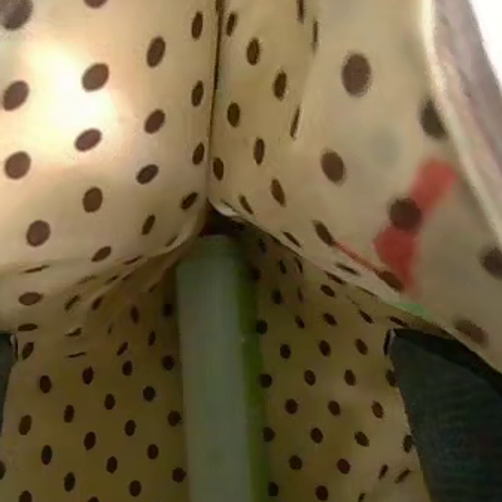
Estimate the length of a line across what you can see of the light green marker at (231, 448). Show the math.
Real span ≈ 1.7 cm
Edges: (186, 451), (264, 447)
Apparent span = sqrt((264 - 186)^2 + (451 - 447)^2) = 78 px
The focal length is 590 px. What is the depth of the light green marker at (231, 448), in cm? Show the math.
Depth = focal length * real span / apparent span = 590 * 1.7 / 78 = 12.9 cm
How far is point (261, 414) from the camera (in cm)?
13.4
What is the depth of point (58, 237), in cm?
8.0
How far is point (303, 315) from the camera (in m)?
0.13
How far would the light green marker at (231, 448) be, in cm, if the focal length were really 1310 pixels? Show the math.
Depth = focal length * real span / apparent span = 1310 * 1.7 / 78 = 28.6 cm
